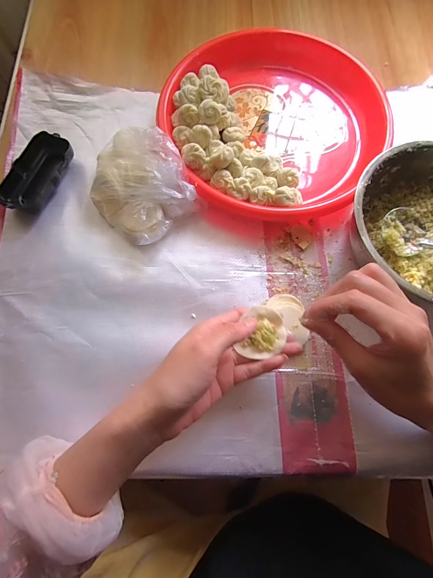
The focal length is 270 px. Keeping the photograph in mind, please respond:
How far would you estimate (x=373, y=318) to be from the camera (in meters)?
0.197

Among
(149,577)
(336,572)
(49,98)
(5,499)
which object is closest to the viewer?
(5,499)

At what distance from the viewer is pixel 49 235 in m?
0.339

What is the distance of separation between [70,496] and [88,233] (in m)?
0.266

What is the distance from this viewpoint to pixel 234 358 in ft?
0.872

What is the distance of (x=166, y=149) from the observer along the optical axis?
0.312 metres

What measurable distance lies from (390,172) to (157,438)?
1.224 ft

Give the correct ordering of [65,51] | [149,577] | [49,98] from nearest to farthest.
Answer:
[149,577], [49,98], [65,51]

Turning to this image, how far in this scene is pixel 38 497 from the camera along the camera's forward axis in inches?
7.27

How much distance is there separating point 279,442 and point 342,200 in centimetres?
26.4

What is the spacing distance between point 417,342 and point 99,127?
0.452 m

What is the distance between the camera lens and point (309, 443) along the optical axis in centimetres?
27.8

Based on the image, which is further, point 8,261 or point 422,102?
point 422,102

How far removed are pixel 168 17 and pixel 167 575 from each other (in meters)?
0.815

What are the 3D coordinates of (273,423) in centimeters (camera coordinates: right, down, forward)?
(5.9, 13.9, 28.5)

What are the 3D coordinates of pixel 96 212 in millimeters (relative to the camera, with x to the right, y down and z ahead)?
(-153, -97, 349)

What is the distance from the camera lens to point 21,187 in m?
0.348

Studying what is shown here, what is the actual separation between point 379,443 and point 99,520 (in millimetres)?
264

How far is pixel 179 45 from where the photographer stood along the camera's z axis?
1.448ft

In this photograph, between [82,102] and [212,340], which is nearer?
[212,340]

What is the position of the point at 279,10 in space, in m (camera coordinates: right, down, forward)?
(0.107, -0.472, 0.466)

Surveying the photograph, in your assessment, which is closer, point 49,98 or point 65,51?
point 49,98

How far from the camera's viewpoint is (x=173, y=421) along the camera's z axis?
213 millimetres
